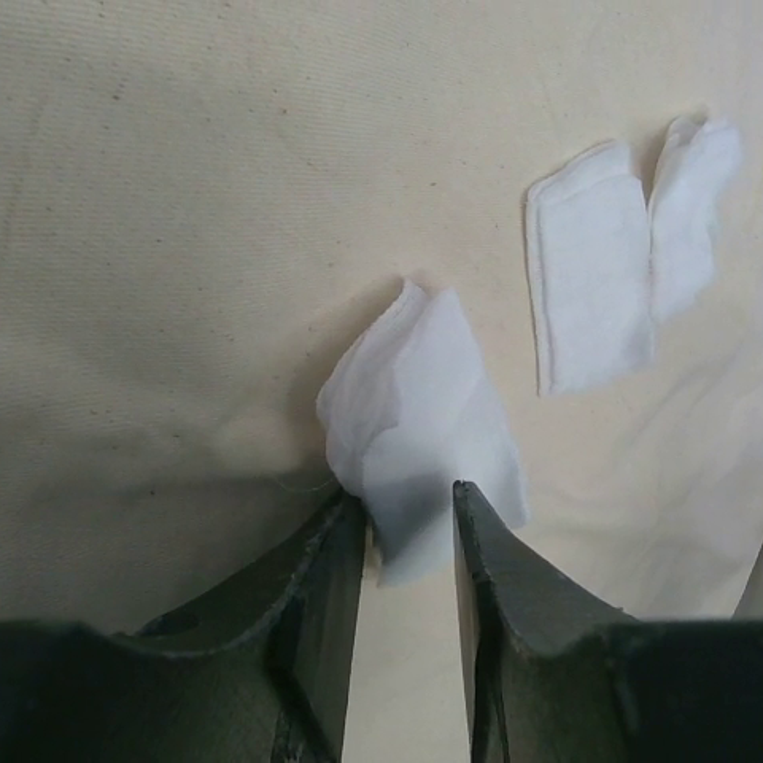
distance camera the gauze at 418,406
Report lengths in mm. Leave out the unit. 134
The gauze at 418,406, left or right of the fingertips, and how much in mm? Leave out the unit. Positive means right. 3
